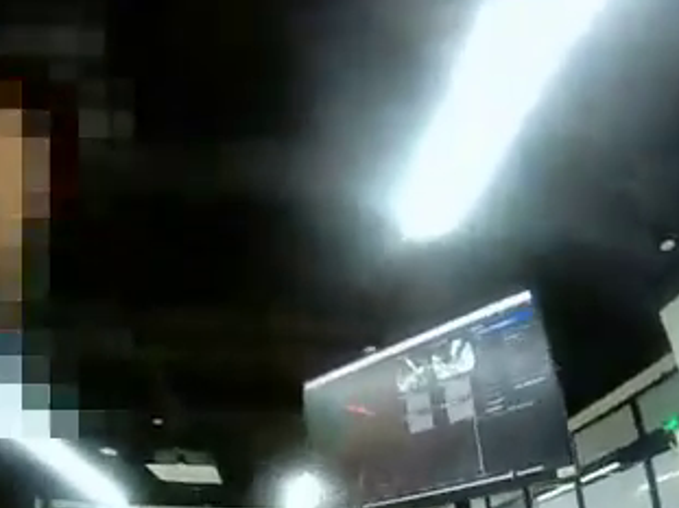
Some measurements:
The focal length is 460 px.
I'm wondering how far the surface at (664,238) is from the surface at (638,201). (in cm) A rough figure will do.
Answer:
36
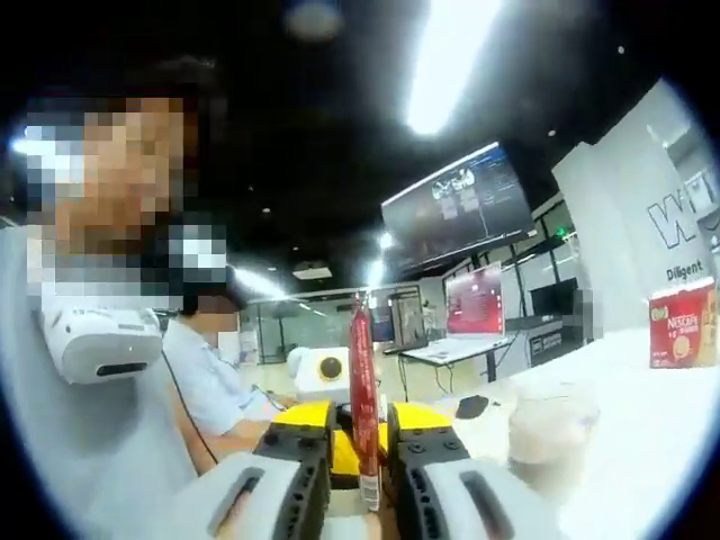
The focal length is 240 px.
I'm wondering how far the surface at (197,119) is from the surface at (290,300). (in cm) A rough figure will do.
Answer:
468
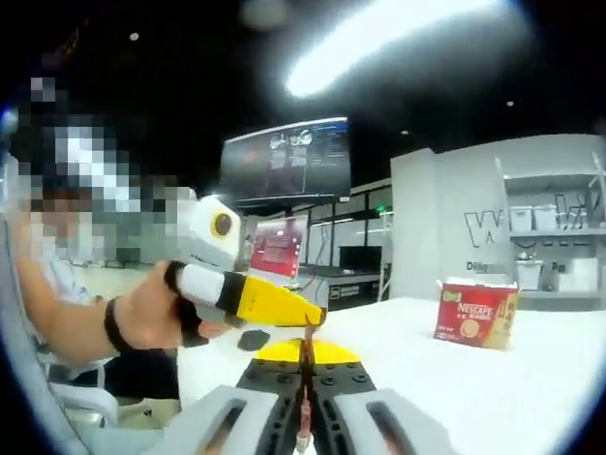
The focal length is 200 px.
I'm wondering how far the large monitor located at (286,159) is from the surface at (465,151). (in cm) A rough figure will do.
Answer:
277
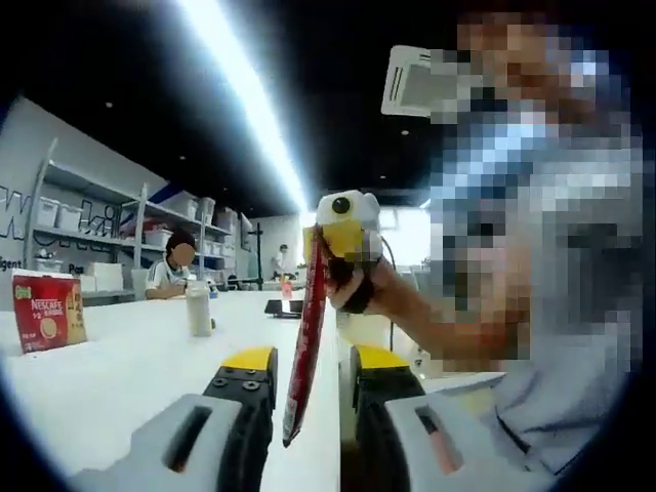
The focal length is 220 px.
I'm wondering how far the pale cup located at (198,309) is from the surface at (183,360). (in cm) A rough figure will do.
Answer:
21
